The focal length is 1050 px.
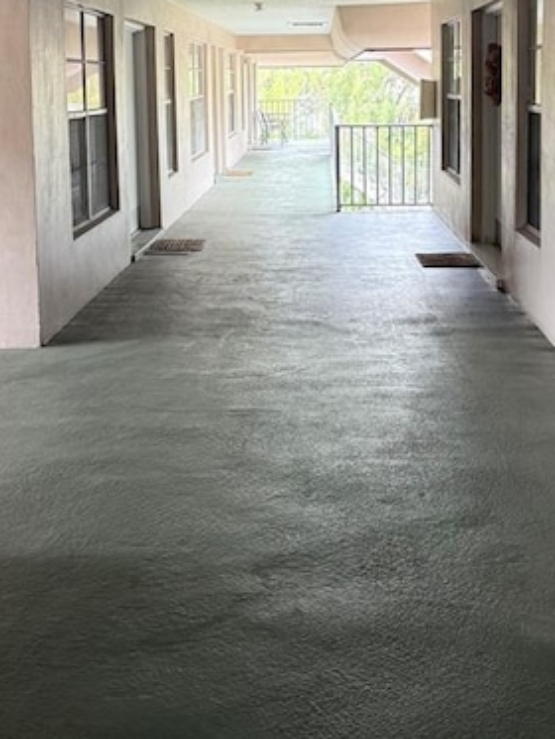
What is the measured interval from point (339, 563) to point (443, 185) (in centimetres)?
817

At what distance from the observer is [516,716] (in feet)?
8.73

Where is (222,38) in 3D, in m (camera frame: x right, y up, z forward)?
(-0.89, 5.42, 16.63)

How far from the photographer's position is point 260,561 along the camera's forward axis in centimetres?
345

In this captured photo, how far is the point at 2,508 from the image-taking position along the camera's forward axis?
3885mm

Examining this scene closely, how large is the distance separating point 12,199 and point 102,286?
6.44 feet

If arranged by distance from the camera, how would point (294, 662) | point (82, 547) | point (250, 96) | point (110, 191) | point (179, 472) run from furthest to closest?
point (250, 96) > point (110, 191) > point (179, 472) > point (82, 547) > point (294, 662)

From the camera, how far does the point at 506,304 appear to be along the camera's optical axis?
279 inches

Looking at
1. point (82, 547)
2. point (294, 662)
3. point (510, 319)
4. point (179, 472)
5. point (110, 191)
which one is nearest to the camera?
point (294, 662)

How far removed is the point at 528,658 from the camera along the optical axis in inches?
114

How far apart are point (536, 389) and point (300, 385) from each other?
1.15 meters

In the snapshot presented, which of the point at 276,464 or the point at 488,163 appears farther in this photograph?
the point at 488,163

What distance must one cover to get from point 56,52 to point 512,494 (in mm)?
4093

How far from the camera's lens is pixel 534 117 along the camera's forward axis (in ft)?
22.7

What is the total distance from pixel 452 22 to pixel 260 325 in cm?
481

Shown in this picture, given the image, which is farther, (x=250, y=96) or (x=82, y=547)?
(x=250, y=96)

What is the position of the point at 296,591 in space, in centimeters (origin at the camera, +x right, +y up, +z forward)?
(5, -65, 325)

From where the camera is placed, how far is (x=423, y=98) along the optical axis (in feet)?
37.3

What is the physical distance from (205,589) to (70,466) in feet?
3.98

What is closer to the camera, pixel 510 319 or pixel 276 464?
pixel 276 464

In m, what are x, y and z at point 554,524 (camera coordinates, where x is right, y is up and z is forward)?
(0.93, -0.51, 3.68)

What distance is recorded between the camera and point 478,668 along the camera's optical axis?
286 cm

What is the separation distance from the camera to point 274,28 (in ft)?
54.1
